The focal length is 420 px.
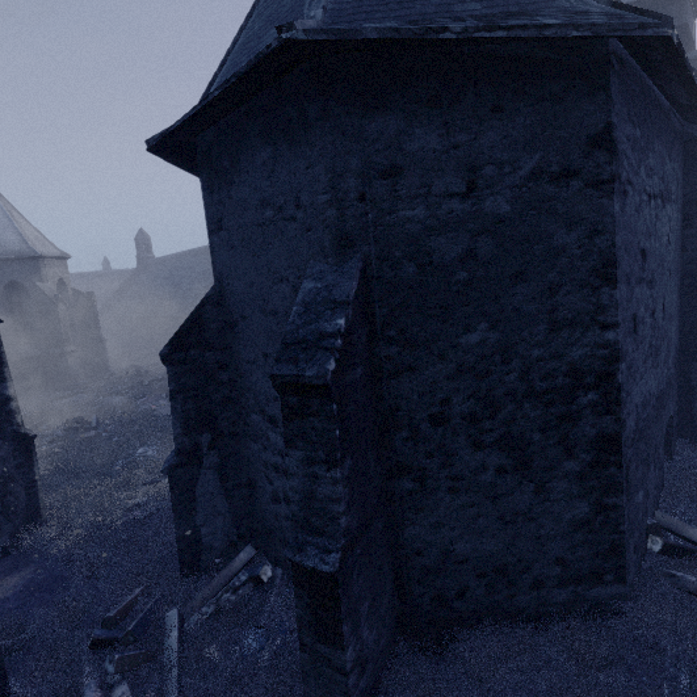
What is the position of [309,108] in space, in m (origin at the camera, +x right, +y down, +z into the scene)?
(-0.45, -2.72, 4.56)

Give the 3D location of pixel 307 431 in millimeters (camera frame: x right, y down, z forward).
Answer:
(-417, 820, 4281)

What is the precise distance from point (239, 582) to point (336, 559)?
311 cm

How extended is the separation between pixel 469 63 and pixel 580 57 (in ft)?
4.18

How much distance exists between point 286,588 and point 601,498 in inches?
180

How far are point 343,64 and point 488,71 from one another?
5.32 ft

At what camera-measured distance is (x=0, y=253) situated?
68.4 ft

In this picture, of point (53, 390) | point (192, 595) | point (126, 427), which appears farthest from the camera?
point (53, 390)

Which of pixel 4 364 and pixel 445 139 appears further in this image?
pixel 4 364

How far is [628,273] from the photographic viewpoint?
5.47m

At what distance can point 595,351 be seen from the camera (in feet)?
17.1

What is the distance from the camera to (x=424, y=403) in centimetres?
512

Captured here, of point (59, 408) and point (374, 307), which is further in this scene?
point (59, 408)

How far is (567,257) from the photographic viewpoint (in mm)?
4970

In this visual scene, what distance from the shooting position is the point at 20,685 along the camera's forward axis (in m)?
5.37

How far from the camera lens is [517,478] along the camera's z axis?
212 inches

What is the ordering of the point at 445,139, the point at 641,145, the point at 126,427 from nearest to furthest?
the point at 445,139
the point at 641,145
the point at 126,427

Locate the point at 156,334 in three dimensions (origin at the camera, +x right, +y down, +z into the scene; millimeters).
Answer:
(-17442, -1384, 37493)

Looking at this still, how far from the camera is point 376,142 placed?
14.9 feet

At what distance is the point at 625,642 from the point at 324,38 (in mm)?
7279

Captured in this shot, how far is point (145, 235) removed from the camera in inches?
2036

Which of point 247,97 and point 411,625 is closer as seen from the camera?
point 247,97

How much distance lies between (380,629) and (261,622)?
6.91ft
